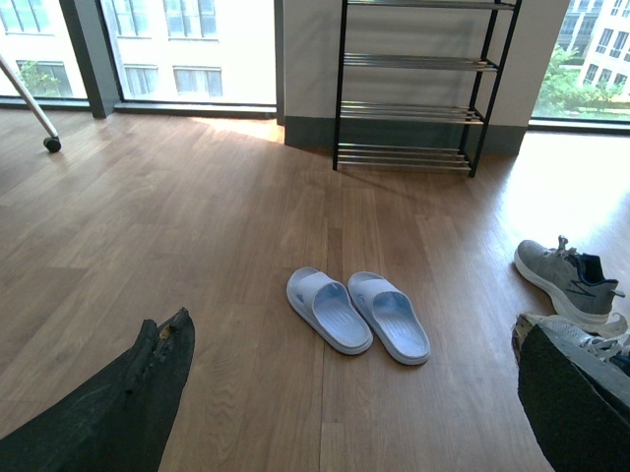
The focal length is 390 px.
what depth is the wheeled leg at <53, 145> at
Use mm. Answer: Close to 1522mm.
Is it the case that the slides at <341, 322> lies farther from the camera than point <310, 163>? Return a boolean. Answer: false
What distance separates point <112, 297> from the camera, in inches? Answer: Its depth is about 32.8in.
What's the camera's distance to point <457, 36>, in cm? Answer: Point <457, 36> sits about 132.4cm away.
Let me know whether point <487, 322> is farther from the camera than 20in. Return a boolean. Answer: true
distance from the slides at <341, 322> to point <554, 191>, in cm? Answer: Roughly 97.4cm.
